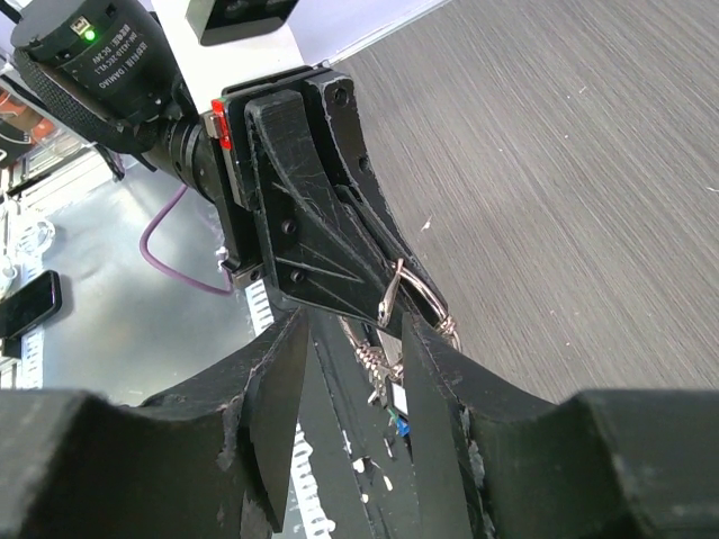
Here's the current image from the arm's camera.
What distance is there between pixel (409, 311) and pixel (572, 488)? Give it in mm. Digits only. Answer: 153
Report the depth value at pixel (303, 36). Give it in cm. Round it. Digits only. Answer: 67
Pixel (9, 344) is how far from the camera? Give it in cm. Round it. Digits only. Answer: 64
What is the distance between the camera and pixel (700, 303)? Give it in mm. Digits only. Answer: 399
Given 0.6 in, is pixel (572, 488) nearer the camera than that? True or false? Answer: False
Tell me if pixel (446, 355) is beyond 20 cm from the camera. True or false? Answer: False
